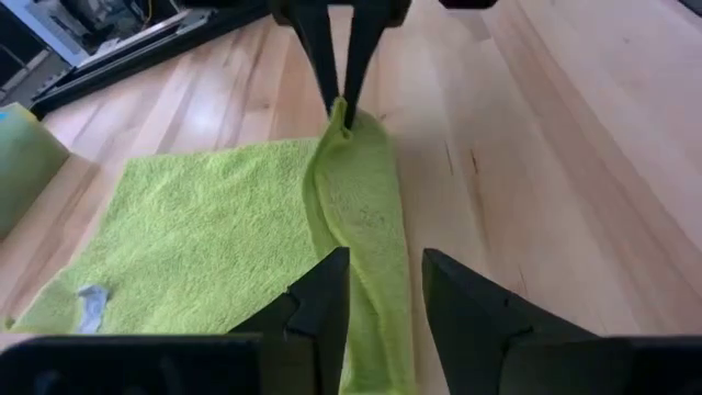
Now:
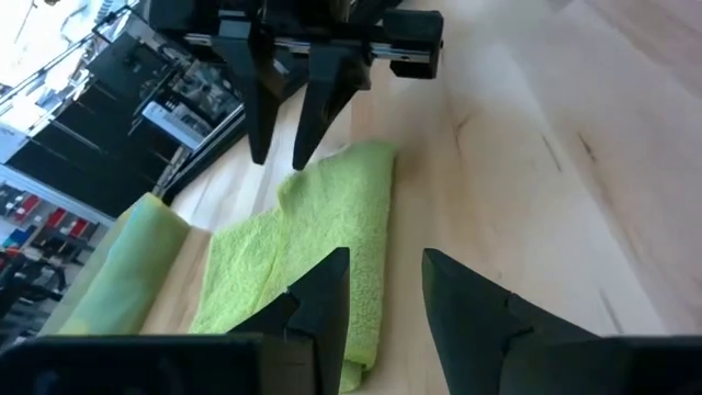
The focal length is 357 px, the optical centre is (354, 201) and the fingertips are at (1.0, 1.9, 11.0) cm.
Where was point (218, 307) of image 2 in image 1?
[118, 239]
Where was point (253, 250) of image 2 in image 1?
[171, 192]
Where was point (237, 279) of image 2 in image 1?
[146, 216]
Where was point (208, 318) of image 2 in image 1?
[105, 248]
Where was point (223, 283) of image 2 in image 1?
[129, 214]
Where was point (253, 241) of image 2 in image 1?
[173, 182]
